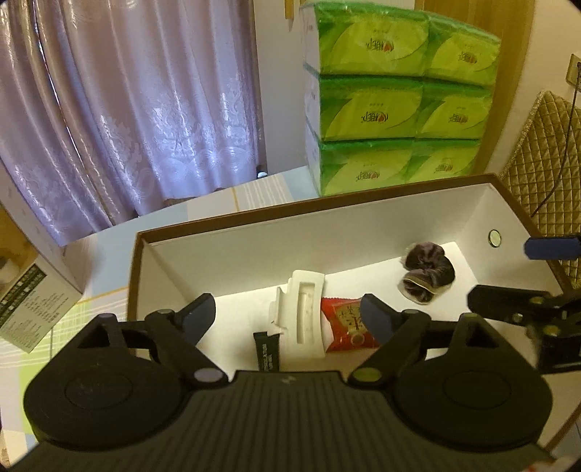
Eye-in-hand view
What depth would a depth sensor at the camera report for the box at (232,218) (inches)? About 7.5 inches.
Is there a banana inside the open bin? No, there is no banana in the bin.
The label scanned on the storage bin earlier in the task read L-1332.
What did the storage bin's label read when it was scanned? The storage bin's label read L-1332.
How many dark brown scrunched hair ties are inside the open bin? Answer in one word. One
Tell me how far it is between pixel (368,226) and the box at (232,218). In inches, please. About 4.7 inches.
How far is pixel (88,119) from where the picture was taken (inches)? About 30.4 inches.
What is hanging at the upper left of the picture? A sheer, light purple curtain
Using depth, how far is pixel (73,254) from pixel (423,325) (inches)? About 16.9 inches.
